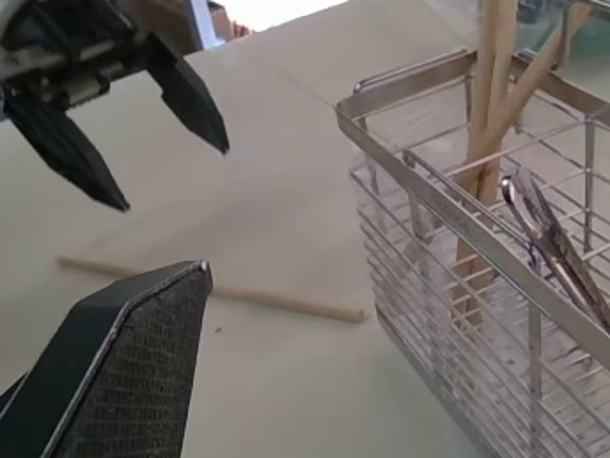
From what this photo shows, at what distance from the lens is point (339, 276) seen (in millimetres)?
432

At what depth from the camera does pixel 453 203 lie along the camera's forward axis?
24.2 cm

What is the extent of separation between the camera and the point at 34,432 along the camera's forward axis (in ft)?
0.202

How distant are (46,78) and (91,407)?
0.315 metres

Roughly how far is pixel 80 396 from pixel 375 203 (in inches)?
10.77

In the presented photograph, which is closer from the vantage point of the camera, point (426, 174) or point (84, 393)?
point (84, 393)

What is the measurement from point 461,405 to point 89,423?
27.9 cm

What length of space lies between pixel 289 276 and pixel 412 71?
177mm

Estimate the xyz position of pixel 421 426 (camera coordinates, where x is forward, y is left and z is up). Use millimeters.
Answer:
(326, -55, -93)

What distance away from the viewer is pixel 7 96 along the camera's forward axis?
0.342m

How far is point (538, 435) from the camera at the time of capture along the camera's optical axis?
9.61 inches

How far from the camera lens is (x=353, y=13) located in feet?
2.660

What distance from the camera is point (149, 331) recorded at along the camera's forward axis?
3.19 inches

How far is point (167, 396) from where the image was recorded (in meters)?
0.086

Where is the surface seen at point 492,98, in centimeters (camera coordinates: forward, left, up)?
(30.0, -8.1, 5.7)

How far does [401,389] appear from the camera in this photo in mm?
347

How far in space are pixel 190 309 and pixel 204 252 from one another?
15.19 inches

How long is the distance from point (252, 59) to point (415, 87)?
18.59 inches

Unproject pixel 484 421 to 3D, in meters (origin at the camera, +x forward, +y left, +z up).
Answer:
(0.306, -0.080, -0.086)
